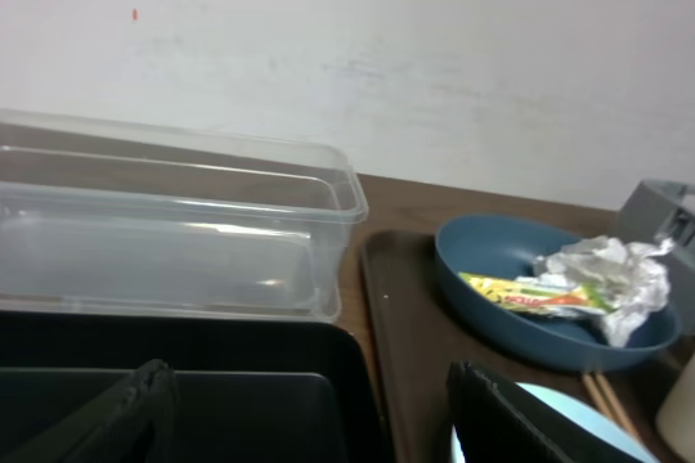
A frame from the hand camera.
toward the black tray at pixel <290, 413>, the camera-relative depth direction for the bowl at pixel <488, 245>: closer
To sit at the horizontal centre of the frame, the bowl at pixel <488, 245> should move left.
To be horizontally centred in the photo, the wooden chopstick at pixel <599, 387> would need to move left.
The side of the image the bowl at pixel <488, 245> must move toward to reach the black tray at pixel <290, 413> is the left.
